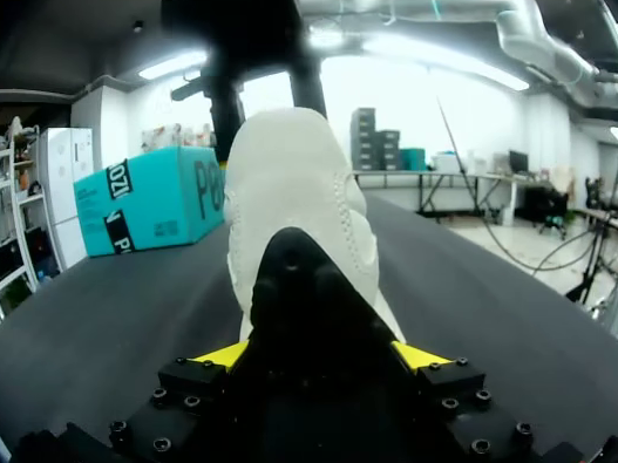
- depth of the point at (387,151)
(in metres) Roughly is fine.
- About 2.7 metres.
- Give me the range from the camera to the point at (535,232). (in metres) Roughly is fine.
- About 2.5 metres.
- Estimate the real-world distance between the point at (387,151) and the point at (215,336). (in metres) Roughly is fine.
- About 2.9 metres.
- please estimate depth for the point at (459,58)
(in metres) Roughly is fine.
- About 2.3 metres.
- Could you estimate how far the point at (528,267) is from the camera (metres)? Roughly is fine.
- About 1.6 metres.
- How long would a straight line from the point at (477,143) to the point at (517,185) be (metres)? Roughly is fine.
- About 1.0 metres.
